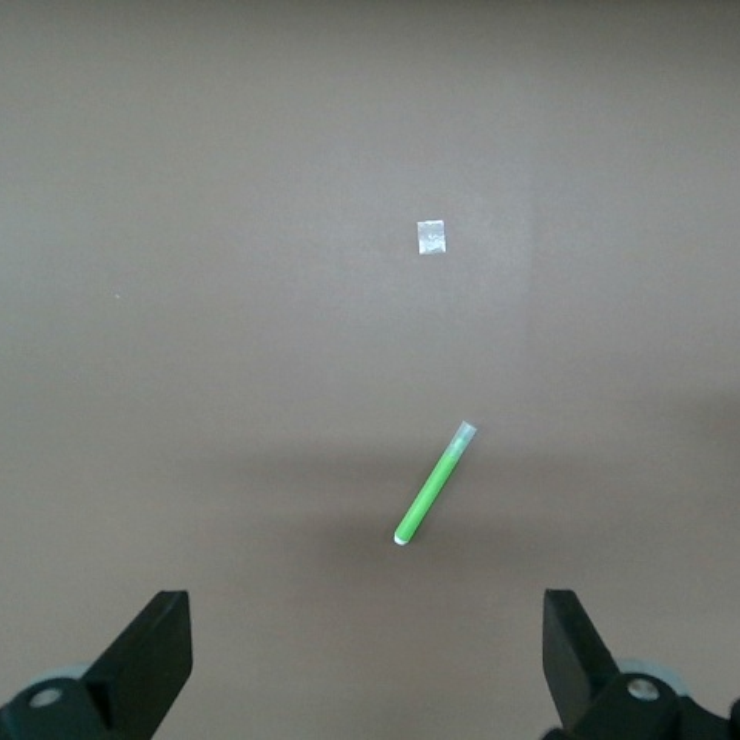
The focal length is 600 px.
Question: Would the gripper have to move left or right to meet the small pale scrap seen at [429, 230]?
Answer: right

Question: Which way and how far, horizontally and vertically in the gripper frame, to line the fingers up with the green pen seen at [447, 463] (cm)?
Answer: right 4.9 centimetres and down 5.3 centimetres

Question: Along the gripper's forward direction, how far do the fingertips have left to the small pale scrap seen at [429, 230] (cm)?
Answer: 39.8 centimetres

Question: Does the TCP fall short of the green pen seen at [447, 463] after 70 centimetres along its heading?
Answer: no

